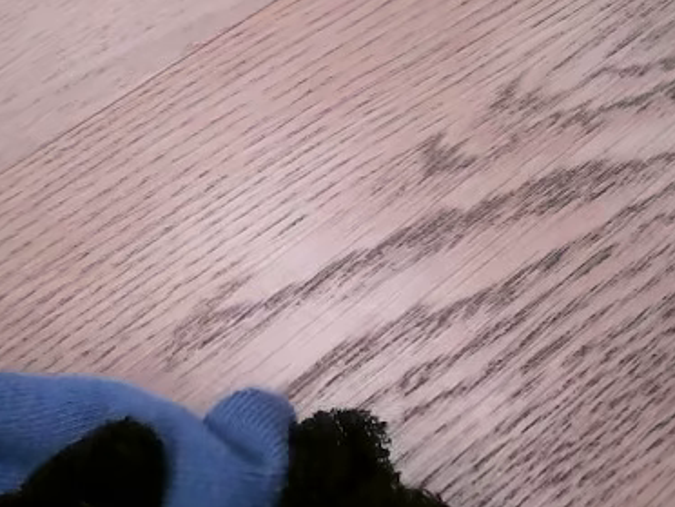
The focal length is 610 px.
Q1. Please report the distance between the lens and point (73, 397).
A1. Somewhere near 4.1 inches.

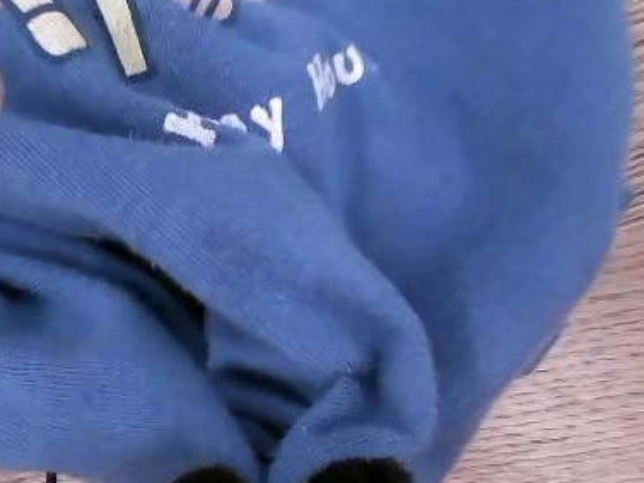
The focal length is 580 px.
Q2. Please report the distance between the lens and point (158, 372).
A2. Somewhere near 4.7 inches.

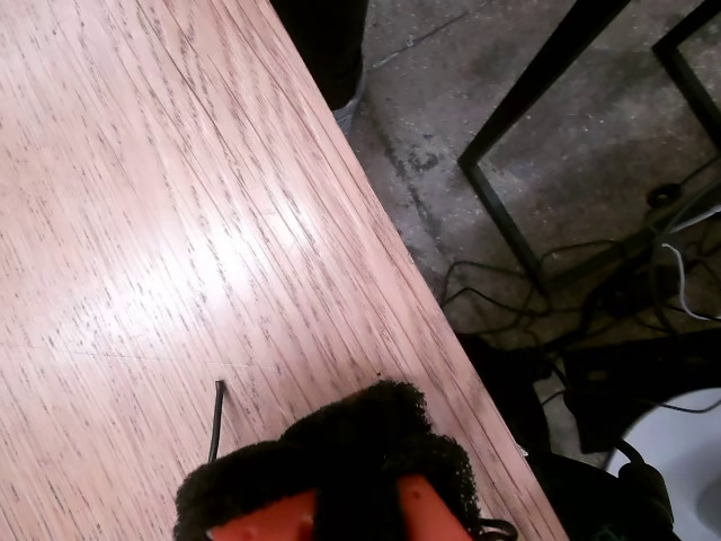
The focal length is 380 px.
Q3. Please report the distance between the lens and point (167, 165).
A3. Somewhere near 3.7 inches.

